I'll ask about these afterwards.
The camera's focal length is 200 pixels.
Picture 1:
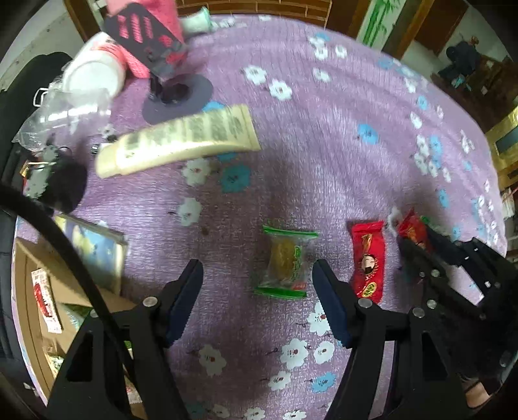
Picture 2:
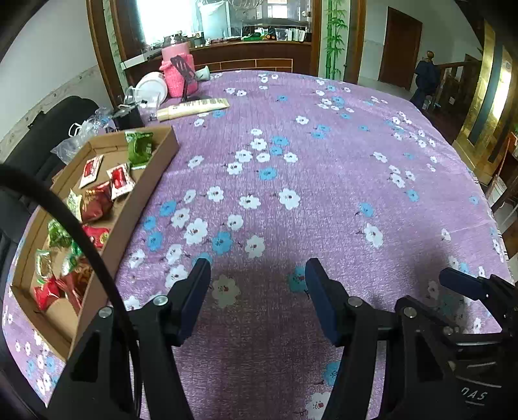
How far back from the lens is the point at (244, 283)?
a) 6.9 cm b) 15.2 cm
b
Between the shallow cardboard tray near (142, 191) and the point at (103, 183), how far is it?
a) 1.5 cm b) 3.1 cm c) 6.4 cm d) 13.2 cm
c
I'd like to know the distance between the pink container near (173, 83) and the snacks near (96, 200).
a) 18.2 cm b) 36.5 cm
b
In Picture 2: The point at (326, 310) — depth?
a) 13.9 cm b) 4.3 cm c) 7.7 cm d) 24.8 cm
c
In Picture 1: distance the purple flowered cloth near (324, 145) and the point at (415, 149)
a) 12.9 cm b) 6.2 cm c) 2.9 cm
a
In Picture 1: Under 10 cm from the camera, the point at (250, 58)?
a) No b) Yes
a
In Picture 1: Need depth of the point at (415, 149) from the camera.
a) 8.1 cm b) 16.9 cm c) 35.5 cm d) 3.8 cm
b
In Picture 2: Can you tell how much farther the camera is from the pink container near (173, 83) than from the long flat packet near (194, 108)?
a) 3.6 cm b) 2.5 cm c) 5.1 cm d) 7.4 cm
c
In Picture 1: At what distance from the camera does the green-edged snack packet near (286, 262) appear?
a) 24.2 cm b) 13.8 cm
b
